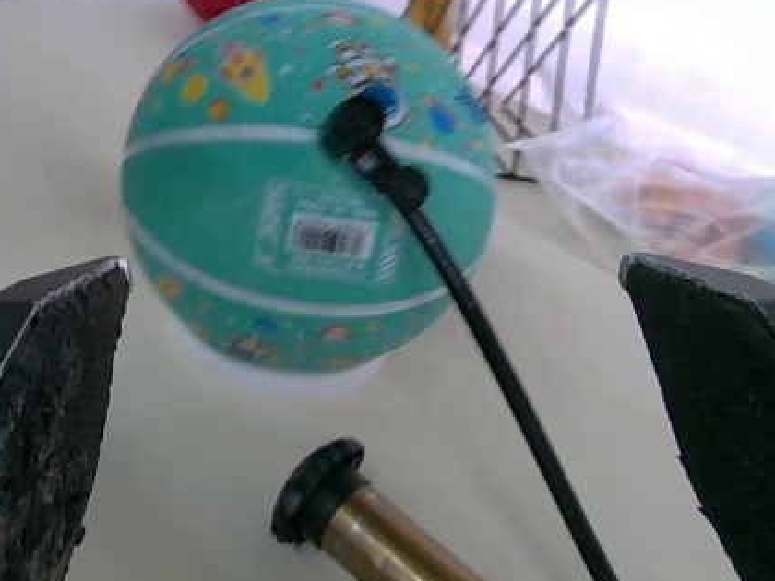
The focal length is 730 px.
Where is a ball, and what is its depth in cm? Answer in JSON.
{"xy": [266, 244], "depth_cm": 28.1}
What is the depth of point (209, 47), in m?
0.30
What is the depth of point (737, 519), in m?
0.08
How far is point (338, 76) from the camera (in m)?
0.28
